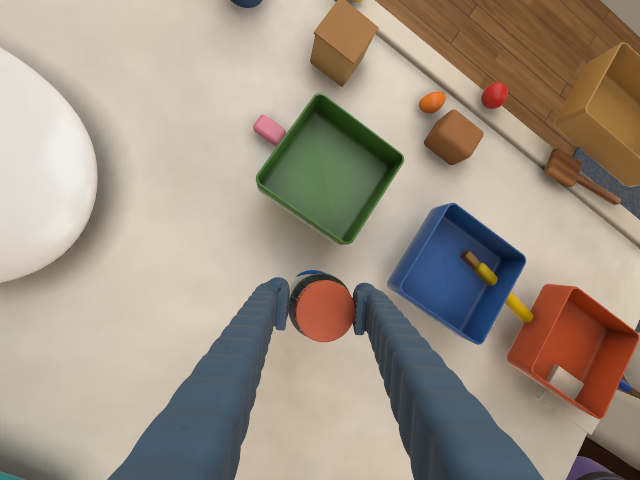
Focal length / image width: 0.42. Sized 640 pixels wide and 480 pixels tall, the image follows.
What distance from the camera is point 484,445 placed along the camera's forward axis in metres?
0.077

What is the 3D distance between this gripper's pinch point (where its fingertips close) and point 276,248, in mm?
150

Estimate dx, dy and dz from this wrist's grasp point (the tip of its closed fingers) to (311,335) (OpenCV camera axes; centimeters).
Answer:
(-0.9, 2.5, -2.3)

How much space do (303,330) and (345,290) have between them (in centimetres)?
5.6

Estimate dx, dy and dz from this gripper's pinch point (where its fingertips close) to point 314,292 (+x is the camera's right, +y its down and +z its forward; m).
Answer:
(-0.006, -0.016, -0.021)

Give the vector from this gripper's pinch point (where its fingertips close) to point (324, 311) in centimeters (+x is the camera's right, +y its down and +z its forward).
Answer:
(0.4, 0.3, -2.0)

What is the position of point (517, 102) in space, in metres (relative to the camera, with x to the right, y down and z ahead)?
(1.110, -0.773, 1.593)

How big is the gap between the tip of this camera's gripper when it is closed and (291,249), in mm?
145

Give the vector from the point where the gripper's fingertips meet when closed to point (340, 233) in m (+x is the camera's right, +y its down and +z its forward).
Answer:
(0.027, -0.076, 0.092)

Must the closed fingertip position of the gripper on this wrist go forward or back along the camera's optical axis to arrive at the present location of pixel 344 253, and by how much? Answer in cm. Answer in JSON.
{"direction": "forward", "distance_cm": 14.2}

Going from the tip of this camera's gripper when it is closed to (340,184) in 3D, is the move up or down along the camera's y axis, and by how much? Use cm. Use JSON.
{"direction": "up", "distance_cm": 14.4}

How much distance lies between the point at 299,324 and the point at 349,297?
0.055 m

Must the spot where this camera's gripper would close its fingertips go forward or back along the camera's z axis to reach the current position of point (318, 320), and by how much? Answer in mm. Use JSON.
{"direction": "back", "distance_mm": 21}

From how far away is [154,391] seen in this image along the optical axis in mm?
384

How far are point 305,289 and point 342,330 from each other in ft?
0.179

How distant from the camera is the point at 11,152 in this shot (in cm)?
30.0

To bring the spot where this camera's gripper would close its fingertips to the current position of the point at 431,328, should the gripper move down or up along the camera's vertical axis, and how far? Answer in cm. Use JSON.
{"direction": "down", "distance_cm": 7.6}

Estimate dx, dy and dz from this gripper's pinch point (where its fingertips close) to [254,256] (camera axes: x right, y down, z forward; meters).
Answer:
(-0.096, -0.043, 0.118)

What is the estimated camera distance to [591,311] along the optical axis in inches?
17.14

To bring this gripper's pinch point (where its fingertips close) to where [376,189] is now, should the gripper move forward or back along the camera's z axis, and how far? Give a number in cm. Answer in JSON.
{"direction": "forward", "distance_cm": 10.0}
